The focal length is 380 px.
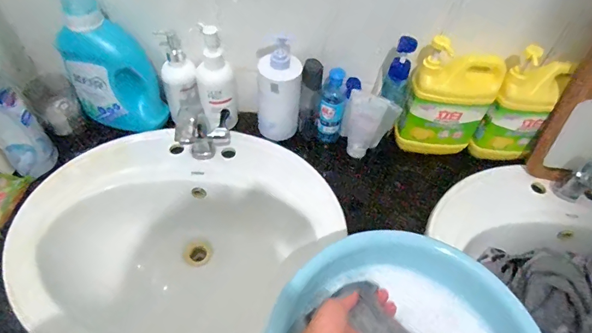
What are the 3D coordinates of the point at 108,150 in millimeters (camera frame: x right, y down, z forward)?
(-355, -30, 730)

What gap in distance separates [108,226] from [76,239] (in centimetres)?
5.5

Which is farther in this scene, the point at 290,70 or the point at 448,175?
the point at 448,175

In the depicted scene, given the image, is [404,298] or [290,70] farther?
[290,70]

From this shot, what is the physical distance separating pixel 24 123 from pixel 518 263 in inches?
36.01

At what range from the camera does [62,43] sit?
2.110 ft

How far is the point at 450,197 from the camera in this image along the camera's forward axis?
71.3 centimetres

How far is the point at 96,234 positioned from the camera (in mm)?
693

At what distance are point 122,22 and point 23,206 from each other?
35.3 cm

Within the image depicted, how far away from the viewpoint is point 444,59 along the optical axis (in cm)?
64.1

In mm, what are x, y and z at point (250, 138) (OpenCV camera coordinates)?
(-90, -55, 762)

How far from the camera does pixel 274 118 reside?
0.74 m

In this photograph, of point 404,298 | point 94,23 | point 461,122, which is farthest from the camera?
point 461,122

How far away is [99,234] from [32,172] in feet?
0.52

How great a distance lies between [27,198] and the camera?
0.66 metres

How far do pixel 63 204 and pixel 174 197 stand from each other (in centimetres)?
18.5

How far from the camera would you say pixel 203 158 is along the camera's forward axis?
74.4 cm

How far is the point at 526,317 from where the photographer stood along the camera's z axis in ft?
1.59

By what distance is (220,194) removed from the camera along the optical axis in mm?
765

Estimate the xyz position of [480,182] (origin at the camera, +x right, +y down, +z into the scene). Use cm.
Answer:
(35.6, 3.0, 74.1)

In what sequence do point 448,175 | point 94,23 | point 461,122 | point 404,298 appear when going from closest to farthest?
1. point 404,298
2. point 94,23
3. point 461,122
4. point 448,175

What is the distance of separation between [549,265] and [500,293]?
257 millimetres
